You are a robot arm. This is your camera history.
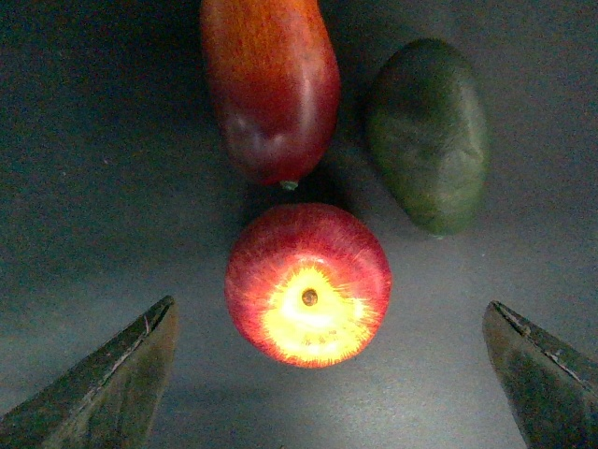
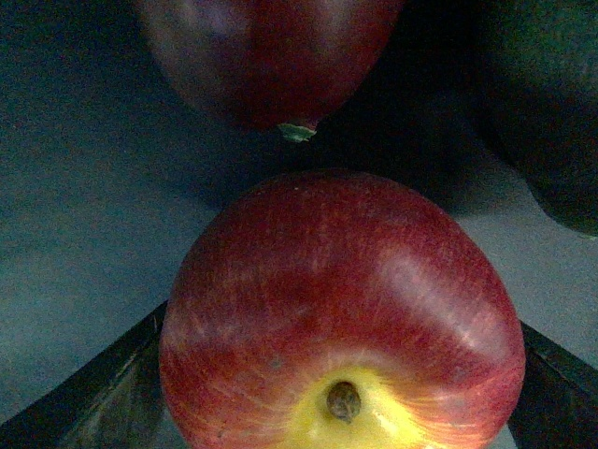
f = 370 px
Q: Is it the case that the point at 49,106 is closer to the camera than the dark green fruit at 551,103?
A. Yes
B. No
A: B.
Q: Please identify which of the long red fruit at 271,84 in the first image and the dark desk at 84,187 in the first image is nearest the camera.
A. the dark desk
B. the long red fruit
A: B.
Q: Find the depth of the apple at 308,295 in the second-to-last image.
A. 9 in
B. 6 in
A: B.
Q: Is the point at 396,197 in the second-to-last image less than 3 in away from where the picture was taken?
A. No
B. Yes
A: A.
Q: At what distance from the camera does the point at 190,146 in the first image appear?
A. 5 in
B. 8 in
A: B.
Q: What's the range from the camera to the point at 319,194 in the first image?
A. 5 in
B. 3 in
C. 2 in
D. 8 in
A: D.
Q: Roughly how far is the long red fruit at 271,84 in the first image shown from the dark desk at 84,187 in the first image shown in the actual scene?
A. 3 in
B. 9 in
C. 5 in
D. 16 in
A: C.
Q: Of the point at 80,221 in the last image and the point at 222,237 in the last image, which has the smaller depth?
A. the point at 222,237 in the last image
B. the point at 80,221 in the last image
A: A.
